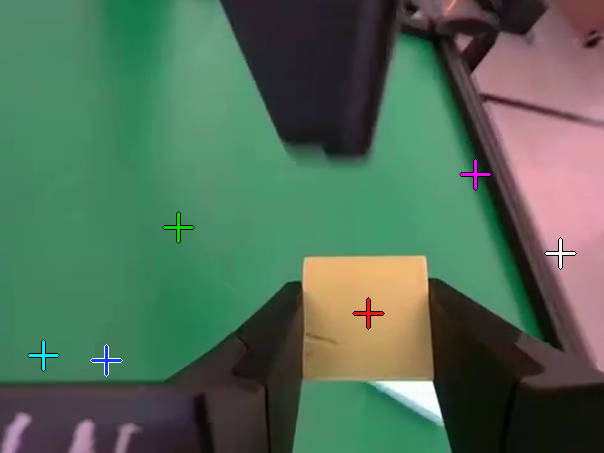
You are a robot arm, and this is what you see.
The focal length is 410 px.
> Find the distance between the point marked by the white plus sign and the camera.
162.9cm
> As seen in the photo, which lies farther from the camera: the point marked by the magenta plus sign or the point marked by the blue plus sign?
The point marked by the magenta plus sign
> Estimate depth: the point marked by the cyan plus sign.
22.7cm
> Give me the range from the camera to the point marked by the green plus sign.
28.6cm
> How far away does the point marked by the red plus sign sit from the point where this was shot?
12.2cm
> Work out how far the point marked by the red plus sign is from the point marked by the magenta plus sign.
34.3cm
